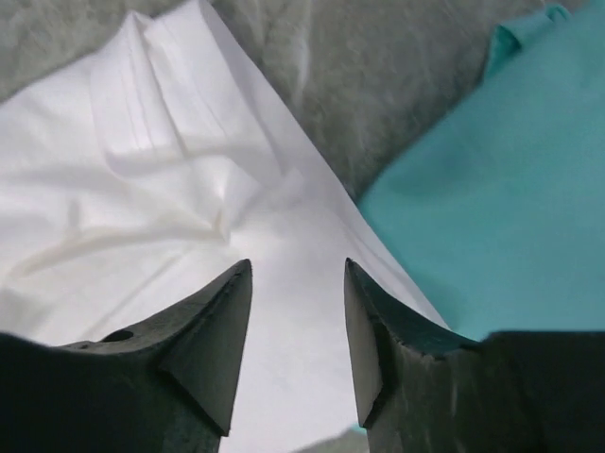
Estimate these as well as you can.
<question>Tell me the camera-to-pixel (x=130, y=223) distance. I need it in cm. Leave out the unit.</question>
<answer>18.6</answer>
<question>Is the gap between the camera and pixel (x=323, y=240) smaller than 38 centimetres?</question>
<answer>yes</answer>
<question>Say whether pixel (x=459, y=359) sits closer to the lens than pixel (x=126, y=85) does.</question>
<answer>yes</answer>
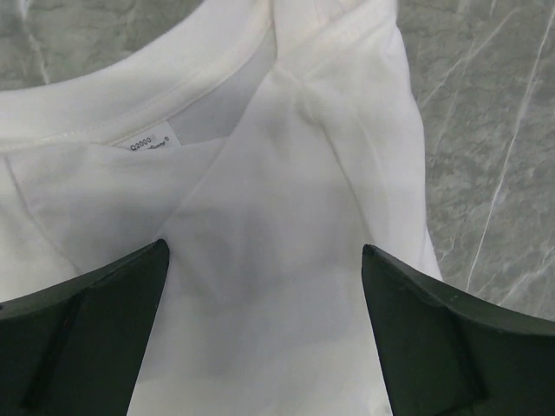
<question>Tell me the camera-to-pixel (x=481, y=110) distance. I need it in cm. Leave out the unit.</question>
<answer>23.5</answer>
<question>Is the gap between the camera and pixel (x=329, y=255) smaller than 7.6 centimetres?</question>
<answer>no</answer>
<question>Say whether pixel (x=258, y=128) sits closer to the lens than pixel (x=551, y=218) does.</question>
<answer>yes</answer>
